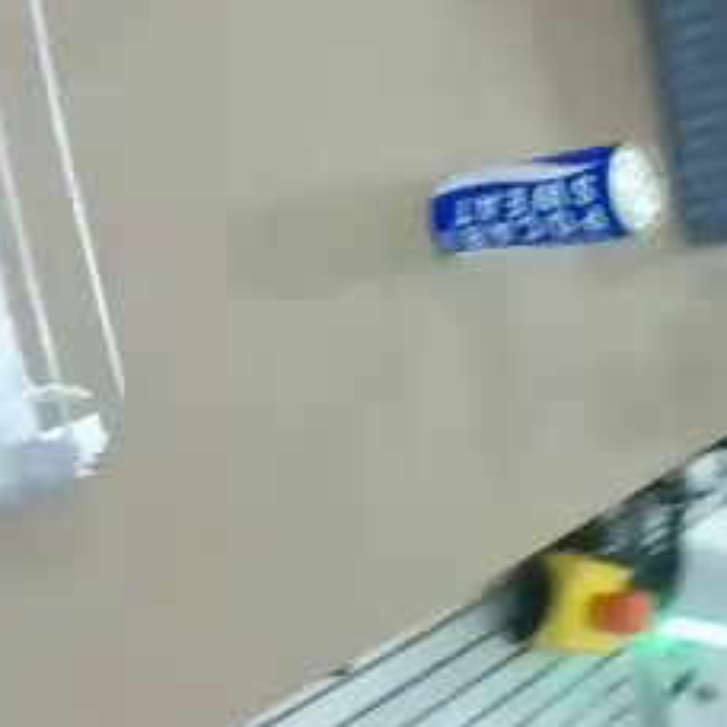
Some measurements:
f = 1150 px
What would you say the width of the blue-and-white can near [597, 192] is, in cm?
4.8 cm
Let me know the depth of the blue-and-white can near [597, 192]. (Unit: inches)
23.6 in
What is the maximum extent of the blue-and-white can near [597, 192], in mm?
142 mm
